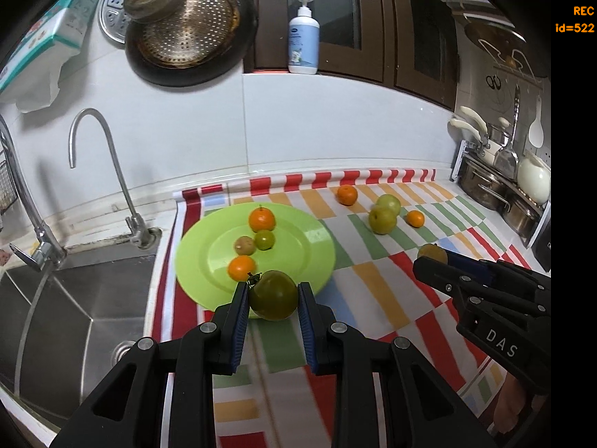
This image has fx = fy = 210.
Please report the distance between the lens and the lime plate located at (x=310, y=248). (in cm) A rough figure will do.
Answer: 29
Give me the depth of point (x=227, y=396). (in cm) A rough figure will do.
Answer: 15
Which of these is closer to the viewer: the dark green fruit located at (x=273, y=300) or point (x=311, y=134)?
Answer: dark green fruit located at (x=273, y=300)
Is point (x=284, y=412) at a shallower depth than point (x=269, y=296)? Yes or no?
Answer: no
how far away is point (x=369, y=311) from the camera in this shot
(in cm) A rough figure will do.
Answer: 22
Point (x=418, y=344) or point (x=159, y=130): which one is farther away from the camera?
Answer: point (x=159, y=130)
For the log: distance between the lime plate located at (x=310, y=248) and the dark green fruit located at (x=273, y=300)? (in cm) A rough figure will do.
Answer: 19
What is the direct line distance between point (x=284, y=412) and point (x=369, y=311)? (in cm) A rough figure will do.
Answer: 15
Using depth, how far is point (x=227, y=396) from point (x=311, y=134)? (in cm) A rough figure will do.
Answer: 45
